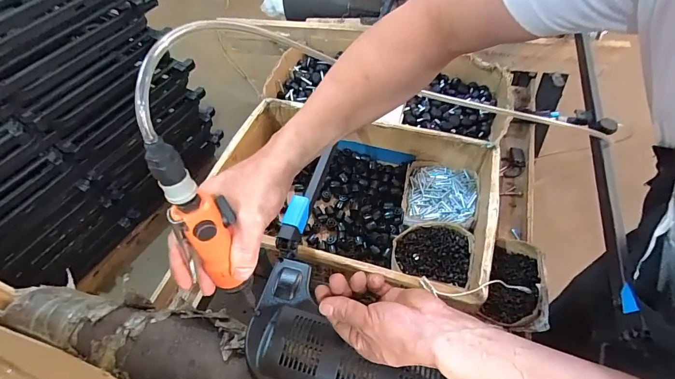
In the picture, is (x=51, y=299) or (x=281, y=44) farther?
(x=281, y=44)

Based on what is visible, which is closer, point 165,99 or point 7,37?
point 7,37

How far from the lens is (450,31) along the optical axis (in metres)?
0.37

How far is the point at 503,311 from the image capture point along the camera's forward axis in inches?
26.35

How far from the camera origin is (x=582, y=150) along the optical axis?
121.4cm

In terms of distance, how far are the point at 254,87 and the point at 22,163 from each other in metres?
1.45

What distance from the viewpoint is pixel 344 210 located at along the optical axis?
2.743 feet

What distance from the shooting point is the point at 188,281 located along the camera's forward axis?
359 millimetres

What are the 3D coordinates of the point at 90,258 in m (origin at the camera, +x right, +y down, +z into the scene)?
(-0.967, 0.271, 1.416)

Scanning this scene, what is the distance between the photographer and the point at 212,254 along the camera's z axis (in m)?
0.35

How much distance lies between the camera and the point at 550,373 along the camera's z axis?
0.32 meters

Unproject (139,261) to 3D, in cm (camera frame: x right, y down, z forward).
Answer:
(-83.9, 30.6, 153.6)

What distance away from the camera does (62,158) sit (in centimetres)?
111.4

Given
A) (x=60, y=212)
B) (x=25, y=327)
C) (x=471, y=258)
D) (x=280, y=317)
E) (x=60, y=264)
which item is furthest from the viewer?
(x=60, y=264)

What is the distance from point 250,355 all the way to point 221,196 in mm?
225

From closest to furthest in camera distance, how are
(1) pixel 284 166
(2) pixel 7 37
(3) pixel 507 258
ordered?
(1) pixel 284 166 < (3) pixel 507 258 < (2) pixel 7 37

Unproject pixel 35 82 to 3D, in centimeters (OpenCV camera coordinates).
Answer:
(-86.4, -30.5, 103.4)

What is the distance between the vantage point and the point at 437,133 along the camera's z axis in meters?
0.74

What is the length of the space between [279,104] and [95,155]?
0.78 metres

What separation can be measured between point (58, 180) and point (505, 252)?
1283mm

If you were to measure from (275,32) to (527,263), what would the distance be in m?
0.88

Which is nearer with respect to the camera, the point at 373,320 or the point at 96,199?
the point at 373,320

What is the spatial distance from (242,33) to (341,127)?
836 mm
